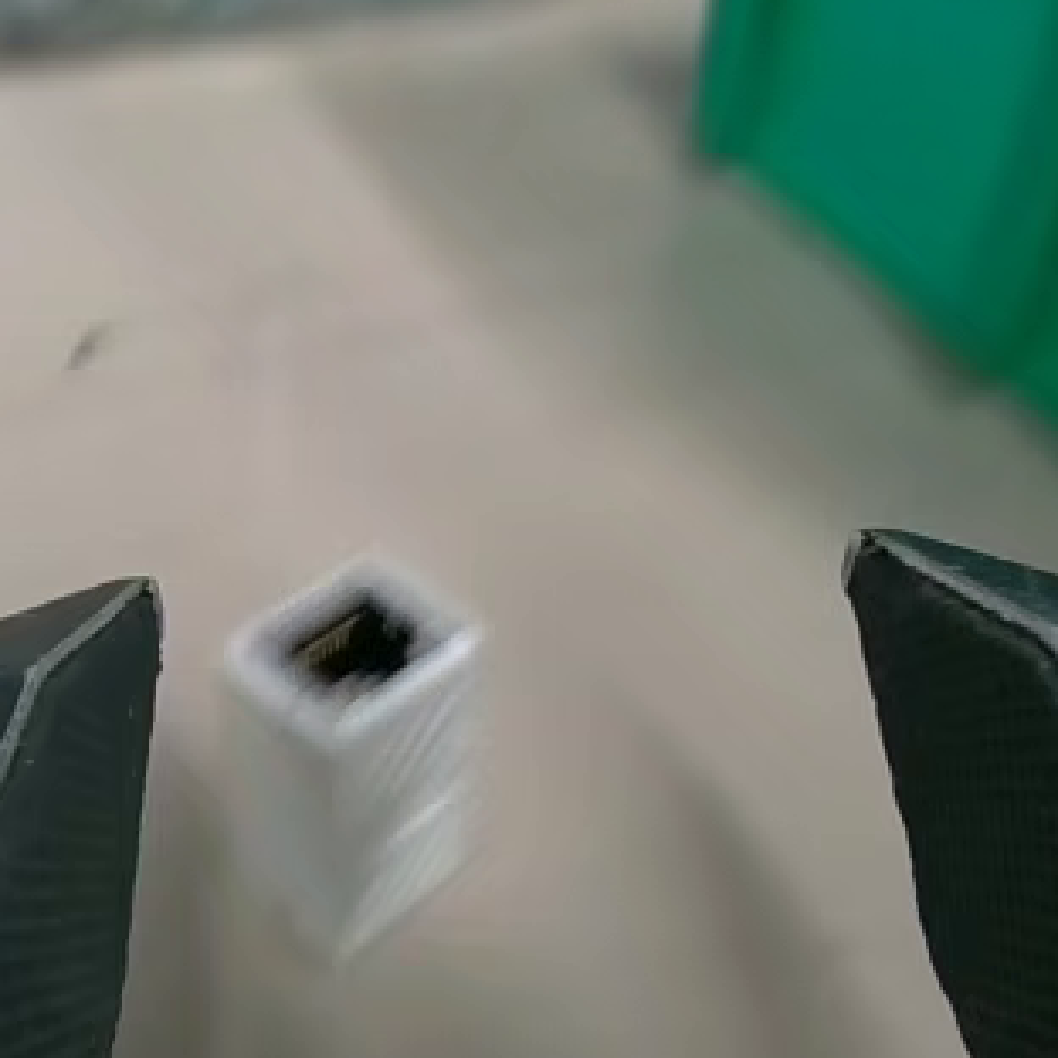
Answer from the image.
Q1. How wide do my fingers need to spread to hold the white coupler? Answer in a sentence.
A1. The width of the white coupler is 22 mm.

